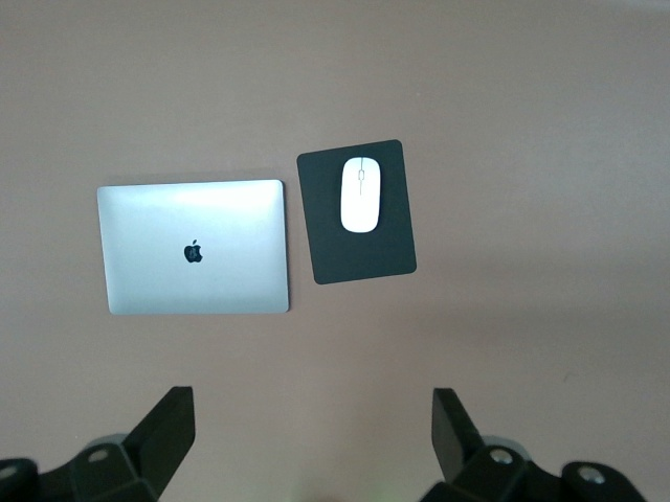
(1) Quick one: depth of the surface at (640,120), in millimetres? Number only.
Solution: 597
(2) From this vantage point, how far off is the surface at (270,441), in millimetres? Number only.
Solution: 689
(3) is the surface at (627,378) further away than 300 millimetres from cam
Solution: Yes
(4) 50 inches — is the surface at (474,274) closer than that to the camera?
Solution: Yes
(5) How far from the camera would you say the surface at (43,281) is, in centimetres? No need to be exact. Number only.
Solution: 68
